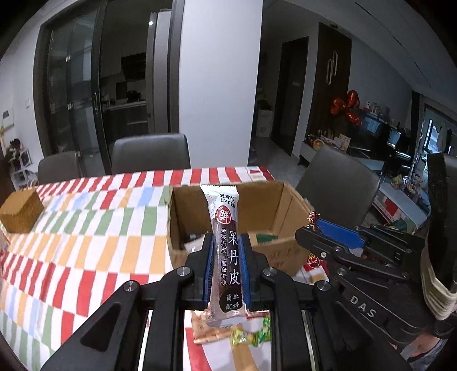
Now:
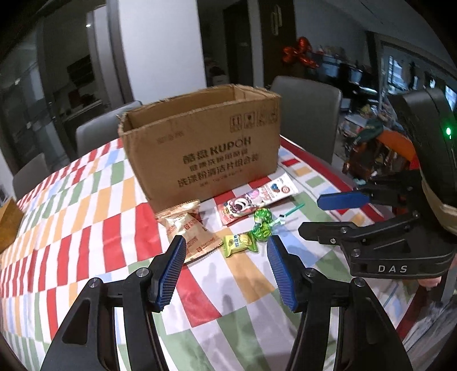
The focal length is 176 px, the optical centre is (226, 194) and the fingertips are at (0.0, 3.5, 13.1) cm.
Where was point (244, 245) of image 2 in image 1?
[249, 342]
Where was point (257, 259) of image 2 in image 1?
[254, 352]
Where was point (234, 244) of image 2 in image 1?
[241, 339]
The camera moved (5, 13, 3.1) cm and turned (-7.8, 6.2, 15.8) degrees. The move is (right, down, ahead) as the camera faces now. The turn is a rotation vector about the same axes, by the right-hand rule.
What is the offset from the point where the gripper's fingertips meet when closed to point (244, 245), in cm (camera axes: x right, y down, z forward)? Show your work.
Same point in image 1: (249, 342)
Lens distortion: too large to triangulate
Estimated depth ~ 21.1 cm
Right of the camera ~ 2.3 cm
Down from the camera ~ 6.4 cm
Offset = (right, down, depth) - fingertips = (2.3, 6.4, 21.1) - (0.0, 3.5, 13.1) = (2.3, 2.9, 8.0) cm
Would closing now pinch that exact spot? no
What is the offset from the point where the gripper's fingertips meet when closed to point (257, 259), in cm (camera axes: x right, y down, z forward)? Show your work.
Same point in image 1: (254, 352)
Lens distortion: too large to triangulate
Estimated depth ~ 20.9 cm
Right of the camera ~ 3.9 cm
Down from the camera ~ 8.3 cm
Offset = (right, down, depth) - fingertips = (3.9, 8.3, 20.9) - (0.0, 3.5, 13.1) = (3.9, 4.8, 7.8) cm
Would closing now pinch that exact spot? no
